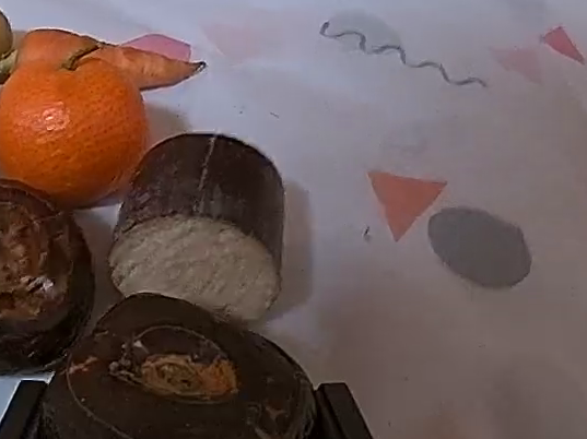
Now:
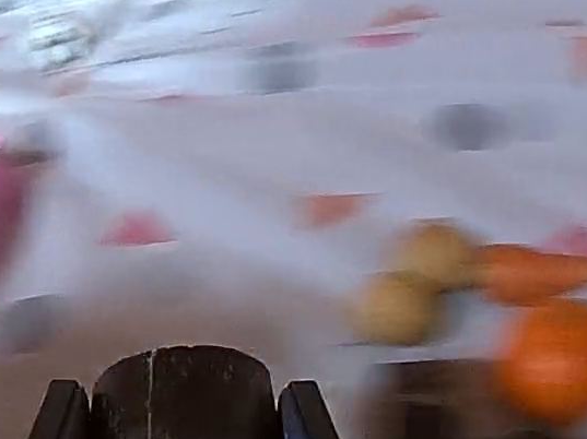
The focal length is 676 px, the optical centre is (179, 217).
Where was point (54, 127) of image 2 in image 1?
out of view
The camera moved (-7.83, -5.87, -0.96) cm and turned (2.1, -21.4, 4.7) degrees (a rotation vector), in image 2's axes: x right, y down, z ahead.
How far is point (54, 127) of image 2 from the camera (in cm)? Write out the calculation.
Match in image 1: out of view, so can't triangulate
Estimated depth ≈ 33.8 cm
